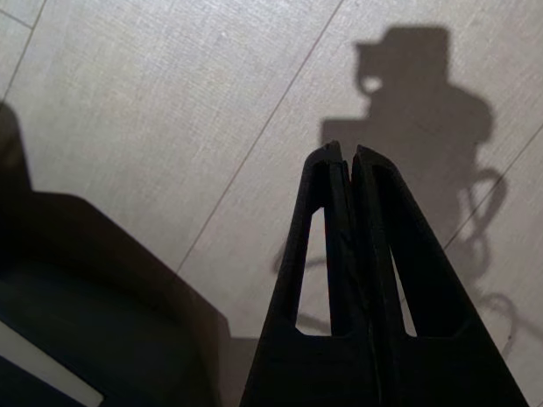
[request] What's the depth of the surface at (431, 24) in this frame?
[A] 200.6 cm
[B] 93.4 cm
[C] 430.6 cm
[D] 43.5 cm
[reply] D
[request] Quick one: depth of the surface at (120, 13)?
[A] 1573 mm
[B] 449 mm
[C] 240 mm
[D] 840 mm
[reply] B
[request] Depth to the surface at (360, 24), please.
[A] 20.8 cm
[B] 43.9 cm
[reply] B
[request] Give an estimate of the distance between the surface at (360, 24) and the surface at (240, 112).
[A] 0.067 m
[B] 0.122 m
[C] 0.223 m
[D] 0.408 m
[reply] B
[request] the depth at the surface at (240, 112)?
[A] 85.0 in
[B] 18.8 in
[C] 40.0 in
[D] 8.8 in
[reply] B
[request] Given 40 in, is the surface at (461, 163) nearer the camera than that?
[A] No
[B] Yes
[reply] B
